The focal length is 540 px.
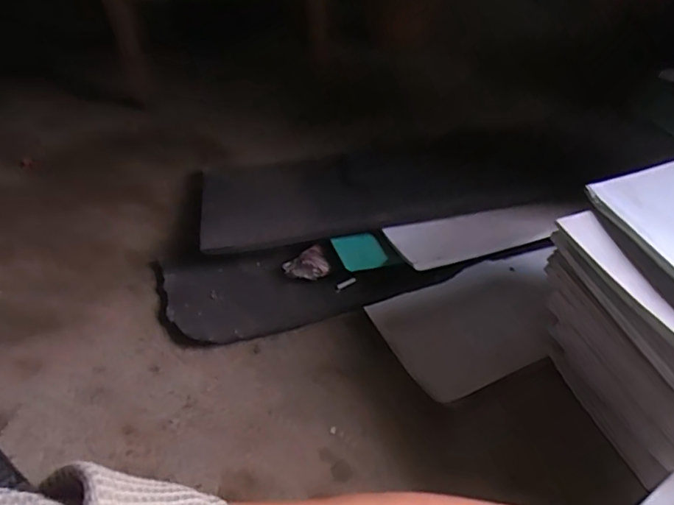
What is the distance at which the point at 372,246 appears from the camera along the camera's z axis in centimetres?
78.7

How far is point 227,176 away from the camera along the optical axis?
99.8cm

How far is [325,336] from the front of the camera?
0.724 meters

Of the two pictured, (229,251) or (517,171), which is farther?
(517,171)

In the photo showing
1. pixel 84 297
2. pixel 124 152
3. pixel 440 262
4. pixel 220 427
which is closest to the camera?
pixel 220 427

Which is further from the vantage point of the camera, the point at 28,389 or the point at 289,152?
the point at 289,152

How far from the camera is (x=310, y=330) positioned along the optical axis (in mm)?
736

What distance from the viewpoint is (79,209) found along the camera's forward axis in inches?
36.63

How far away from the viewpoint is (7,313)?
0.772 meters

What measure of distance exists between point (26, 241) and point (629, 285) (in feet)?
2.945

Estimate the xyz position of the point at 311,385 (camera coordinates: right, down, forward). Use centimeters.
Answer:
(-3.1, 16.5, 67.9)

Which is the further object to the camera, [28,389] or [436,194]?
[436,194]

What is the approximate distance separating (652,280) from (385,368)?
1.049 ft

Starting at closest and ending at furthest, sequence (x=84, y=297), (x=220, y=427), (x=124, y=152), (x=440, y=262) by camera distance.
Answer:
(x=220, y=427) < (x=440, y=262) < (x=84, y=297) < (x=124, y=152)

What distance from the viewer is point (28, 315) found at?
0.766 metres

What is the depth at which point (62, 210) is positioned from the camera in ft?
3.063

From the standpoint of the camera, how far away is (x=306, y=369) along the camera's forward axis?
69.4 centimetres

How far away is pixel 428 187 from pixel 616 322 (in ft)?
1.929

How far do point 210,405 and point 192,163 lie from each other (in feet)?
1.641

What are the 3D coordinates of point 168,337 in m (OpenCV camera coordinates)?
(-0.222, 0.112, 0.730)

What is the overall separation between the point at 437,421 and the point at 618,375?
20.8cm

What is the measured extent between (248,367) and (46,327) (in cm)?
28.8

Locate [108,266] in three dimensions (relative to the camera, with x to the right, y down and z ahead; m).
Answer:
(-0.342, 0.022, 0.833)
